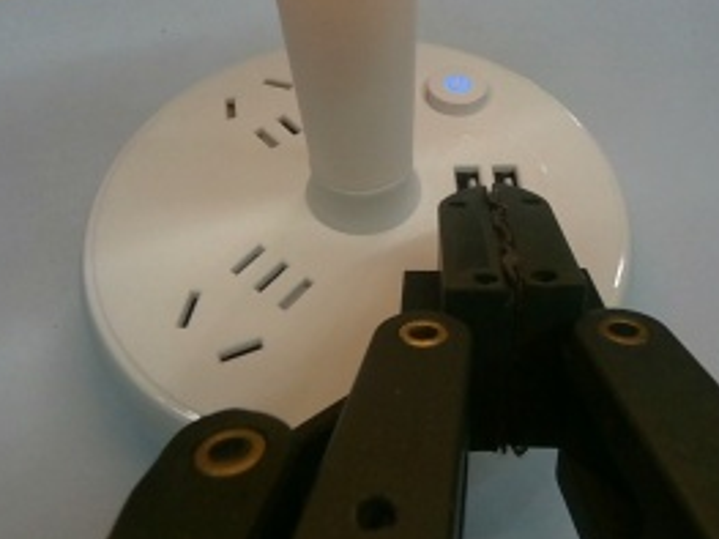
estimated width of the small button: 0.6 in
